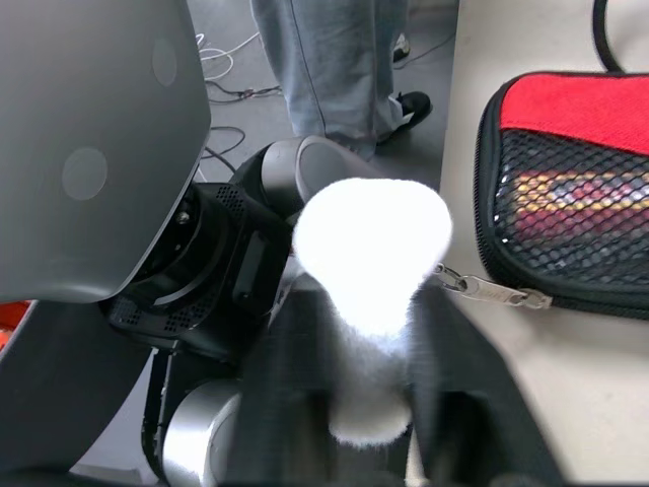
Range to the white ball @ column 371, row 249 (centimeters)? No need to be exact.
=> 8 centimeters
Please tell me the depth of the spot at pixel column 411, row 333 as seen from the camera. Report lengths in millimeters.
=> 69 millimeters
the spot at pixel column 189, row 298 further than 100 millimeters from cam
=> yes
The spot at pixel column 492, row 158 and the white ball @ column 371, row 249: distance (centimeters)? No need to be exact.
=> 14 centimeters
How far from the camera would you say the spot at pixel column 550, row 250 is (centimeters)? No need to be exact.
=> 16 centimeters
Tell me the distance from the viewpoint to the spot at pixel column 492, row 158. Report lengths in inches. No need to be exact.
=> 7 inches
